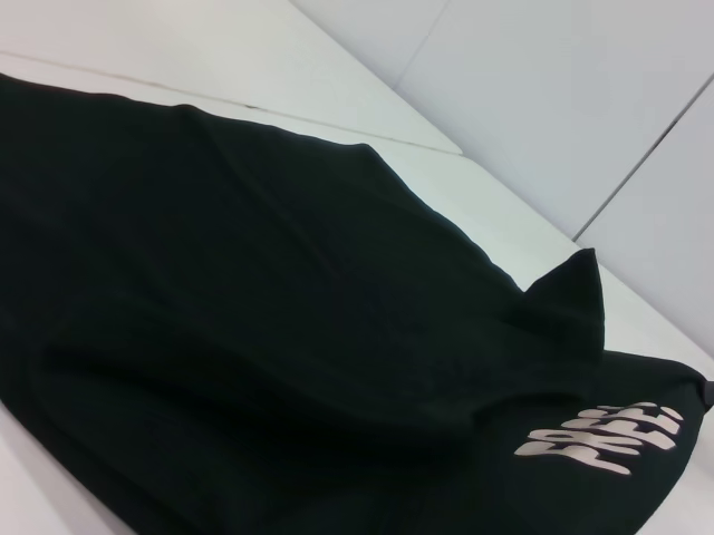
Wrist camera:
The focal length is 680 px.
depth of pixel [347, 49]: 44.0 in
pixel [481, 178] distance to camera: 36.5 in
camera-to-pixel [504, 239] distance: 29.6 in
farther one between pixel [116, 235] and pixel [705, 55]: pixel [705, 55]
